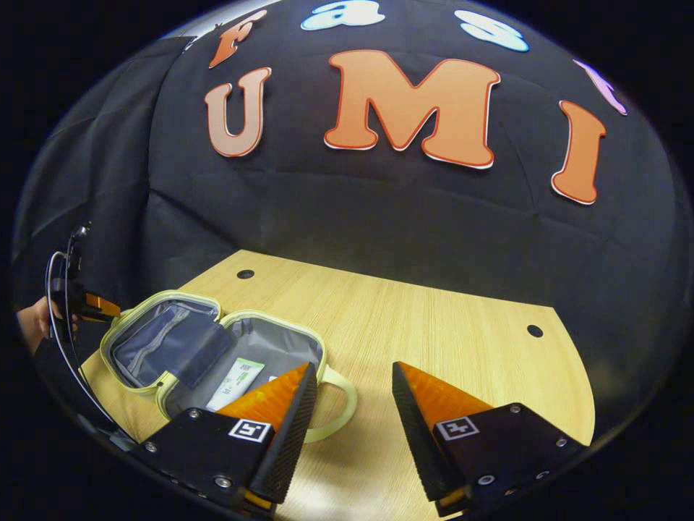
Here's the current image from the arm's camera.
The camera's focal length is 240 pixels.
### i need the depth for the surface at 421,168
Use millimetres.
About 454 mm

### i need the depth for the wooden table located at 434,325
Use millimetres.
About 495 mm

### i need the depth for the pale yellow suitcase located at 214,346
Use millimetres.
About 331 mm

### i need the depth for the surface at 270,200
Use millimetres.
About 635 mm

